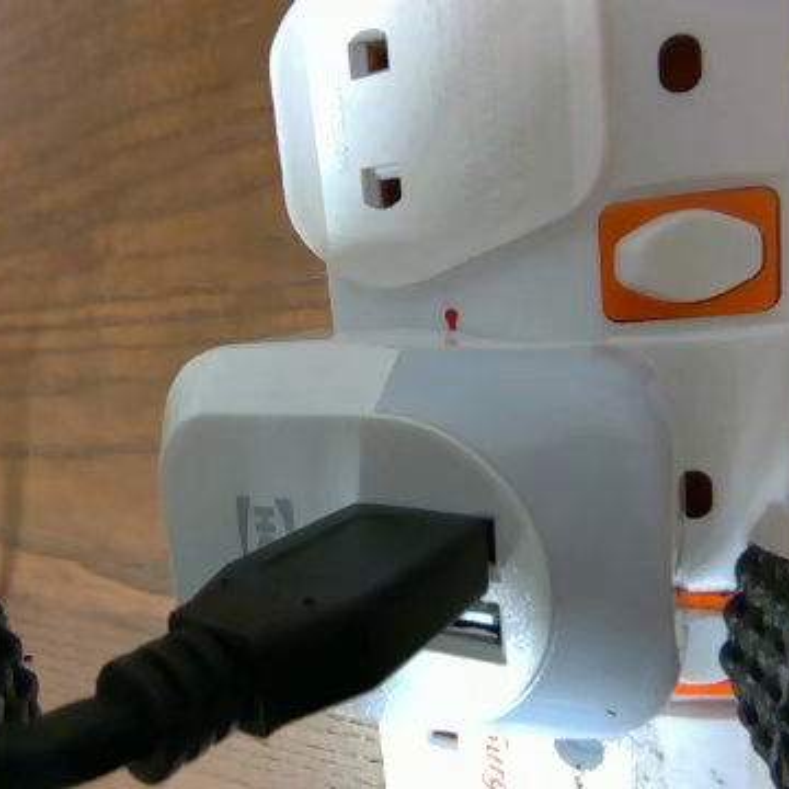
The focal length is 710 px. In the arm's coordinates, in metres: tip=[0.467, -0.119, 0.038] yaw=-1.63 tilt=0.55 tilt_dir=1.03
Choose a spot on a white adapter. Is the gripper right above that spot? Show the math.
White adapter: pixel (542, 167)
Where the gripper would land: (475, 530)
Error right in the picture ≈ 0.017 m
Error up in the picture ≈ 0.063 m
Picture right, in the arm's axes = (cos(yaw), sin(yaw)) = (cos(-1.63), sin(-1.63)) = (-0.059, -0.998)
Picture up, in the arm's axes = (-sin(yaw), cos(yaw)) = (0.998, -0.059)
Move = error right × picture right + error up × picture up = 0.017 × (-0.059, -0.998) + 0.063 × (0.998, -0.059) = (0.062, -0.021) m
New position = tip + move = (0.467, -0.119) + (0.062, -0.021) = (0.529, -0.140) m
Length of the move = √(0.062² + (-0.021)²) = 0.065 m
Lined up (within 0.02 m)? 0.065 ≥ 0.02, so no
